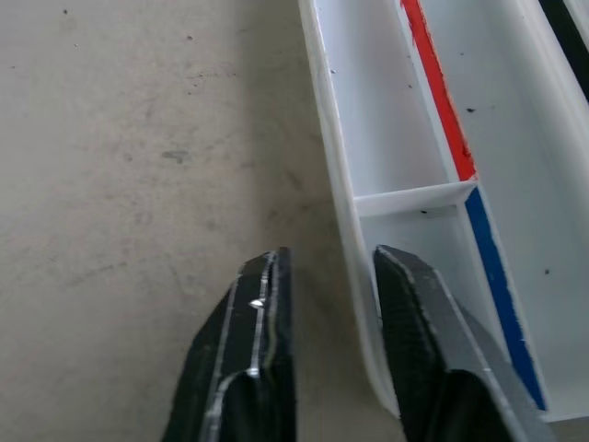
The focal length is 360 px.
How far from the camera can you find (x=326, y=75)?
10.4 cm

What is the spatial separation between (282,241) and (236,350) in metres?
0.053

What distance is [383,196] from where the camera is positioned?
10.2 centimetres

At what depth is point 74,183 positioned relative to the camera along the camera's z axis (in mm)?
124

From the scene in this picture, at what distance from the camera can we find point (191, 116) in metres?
0.130

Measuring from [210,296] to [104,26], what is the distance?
0.122m

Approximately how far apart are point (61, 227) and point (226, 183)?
56mm

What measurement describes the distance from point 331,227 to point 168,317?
0.183 ft

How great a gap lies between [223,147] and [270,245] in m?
0.039

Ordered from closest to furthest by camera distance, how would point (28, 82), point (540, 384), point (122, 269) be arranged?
point (540, 384) → point (122, 269) → point (28, 82)

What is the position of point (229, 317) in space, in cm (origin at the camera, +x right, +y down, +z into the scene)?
(-1.1, 1.8, 6.8)

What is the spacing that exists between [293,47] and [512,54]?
78 mm

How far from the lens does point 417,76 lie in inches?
5.03

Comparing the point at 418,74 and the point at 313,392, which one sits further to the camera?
the point at 418,74

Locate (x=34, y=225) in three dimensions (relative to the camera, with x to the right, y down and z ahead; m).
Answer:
(-0.085, 0.002, 0.119)

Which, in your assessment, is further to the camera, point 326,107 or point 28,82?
point 28,82

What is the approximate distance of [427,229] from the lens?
10.6 cm

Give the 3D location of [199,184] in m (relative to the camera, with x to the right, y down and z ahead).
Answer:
(-0.030, -0.012, 0.121)

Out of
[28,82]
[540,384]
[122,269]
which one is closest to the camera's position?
[540,384]

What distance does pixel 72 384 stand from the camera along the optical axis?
10.1 cm

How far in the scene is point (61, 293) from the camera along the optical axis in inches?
4.36

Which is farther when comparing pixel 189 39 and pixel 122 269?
pixel 189 39

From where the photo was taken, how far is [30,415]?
0.099 meters
